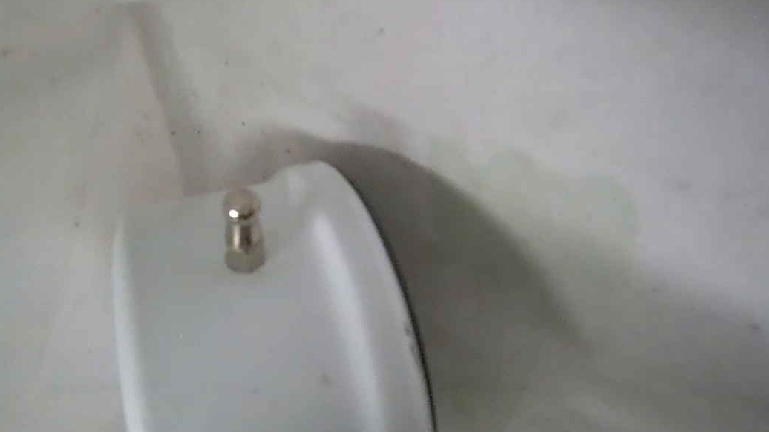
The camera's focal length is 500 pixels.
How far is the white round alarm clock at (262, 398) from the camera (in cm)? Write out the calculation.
Physical span: about 4.6 cm
Edges: (126, 426), (423, 367)
Apparent span = sqrt((423 - 126)^2 + (426 - 367)^2) = 303 px
Depth = focal length * physical span / apparent span = 500 * 4.6 / 303 = 7.6 cm
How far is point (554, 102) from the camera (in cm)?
5.8
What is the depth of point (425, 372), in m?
0.08
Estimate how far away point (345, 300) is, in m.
0.08
